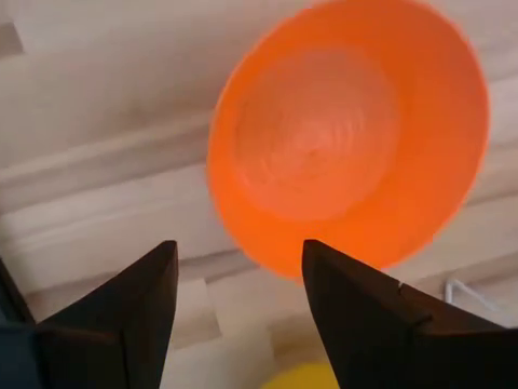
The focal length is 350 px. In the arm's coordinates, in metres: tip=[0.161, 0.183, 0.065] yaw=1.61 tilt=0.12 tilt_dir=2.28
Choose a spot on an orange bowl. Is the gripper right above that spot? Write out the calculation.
Orange bowl: at (351, 129)
Where the gripper would land: (225, 215)
Offset right in the image ≈ 0.072 m
Offset up in the image ≈ 0.033 m
Image right, in the arm's axes = (cos(yaw), sin(yaw)) = (cos(1.61), sin(1.61)) = (-0.039, 0.999)
Image up, in the arm's axes = (-sin(yaw), cos(yaw)) = (-0.999, -0.039)
Move = offset right × image right + offset up × image up = 0.072 × (-0.039, 0.999) + 0.033 × (-0.999, -0.039) = (-0.036, 0.071) m
Target = tip + move = (0.161, 0.183) + (-0.036, 0.071) = (0.125, 0.254) m
Length of the move = √((-0.036)² + 0.071²) = 0.080 m
Lined up (within 0.02 m)? 0.080 ≥ 0.02, so no
